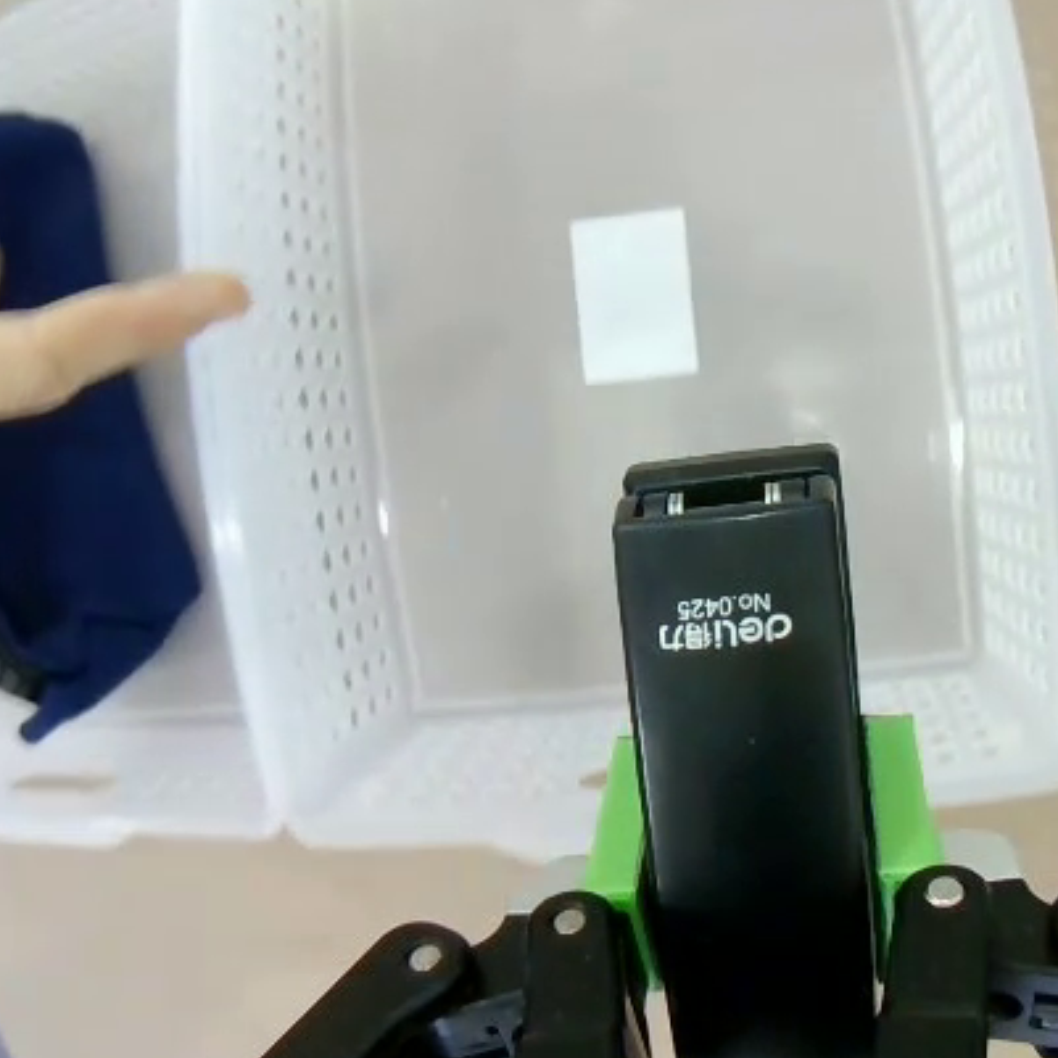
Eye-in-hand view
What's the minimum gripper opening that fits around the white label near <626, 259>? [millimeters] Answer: 35 mm
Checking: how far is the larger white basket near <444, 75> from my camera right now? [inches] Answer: 11.2 in
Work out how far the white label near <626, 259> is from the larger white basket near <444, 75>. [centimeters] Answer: 9.0 cm
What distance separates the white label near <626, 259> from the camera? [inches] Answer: 11.3 in
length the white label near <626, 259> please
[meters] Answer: 0.051 m
